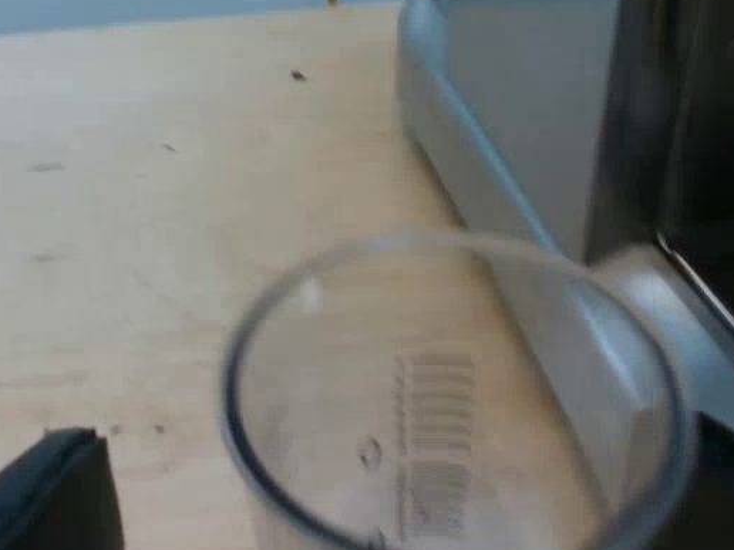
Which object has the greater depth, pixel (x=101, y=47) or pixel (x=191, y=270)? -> Farther: pixel (x=101, y=47)
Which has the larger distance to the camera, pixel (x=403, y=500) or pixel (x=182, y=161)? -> Pixel (x=182, y=161) is the more distant one.
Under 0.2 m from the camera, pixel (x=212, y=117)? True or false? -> false
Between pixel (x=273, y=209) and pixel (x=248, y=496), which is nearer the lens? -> Closer: pixel (x=248, y=496)
